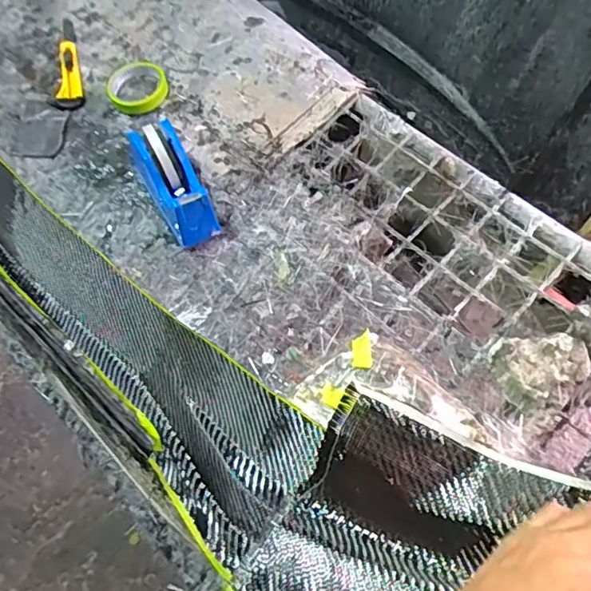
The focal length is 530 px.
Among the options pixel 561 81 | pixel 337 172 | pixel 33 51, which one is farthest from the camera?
pixel 561 81

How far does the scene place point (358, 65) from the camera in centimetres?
160.6

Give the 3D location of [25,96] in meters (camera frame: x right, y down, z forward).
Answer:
(-0.410, -0.302, 0.799)

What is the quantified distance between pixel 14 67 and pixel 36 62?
34 mm

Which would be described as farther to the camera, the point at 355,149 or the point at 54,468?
the point at 54,468

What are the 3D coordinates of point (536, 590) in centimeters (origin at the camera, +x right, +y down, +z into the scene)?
(12.8, 15.7, 27.9)

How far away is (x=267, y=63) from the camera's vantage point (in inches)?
32.34

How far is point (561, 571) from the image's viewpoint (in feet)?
0.914

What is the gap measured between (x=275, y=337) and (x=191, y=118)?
1.218 ft

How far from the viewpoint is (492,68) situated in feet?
4.387

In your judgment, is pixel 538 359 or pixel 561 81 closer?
pixel 538 359

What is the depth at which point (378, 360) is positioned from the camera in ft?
1.678

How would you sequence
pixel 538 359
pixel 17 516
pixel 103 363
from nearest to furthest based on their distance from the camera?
pixel 538 359 → pixel 103 363 → pixel 17 516

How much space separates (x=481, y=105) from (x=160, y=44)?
3.001 ft

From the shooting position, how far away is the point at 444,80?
4.776ft

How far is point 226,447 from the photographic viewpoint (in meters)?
0.507

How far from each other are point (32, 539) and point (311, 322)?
1165mm

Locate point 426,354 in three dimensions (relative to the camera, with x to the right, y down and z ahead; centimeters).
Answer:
(15.6, 7.1, 62.4)

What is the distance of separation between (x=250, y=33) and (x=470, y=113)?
2.648 feet

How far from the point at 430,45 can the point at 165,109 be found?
0.920m

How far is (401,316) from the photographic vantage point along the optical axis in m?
0.649

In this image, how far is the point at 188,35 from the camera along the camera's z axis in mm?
861

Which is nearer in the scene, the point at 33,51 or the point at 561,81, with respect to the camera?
the point at 33,51
